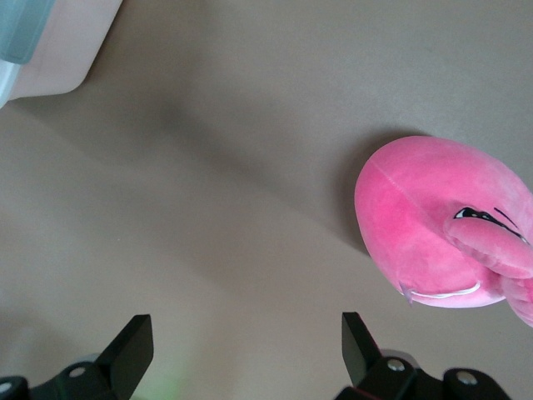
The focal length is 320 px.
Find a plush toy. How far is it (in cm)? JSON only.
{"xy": [445, 212], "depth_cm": 25.8}
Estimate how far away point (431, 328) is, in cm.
44.3
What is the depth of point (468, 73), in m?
0.344
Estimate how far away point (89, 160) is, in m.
0.429
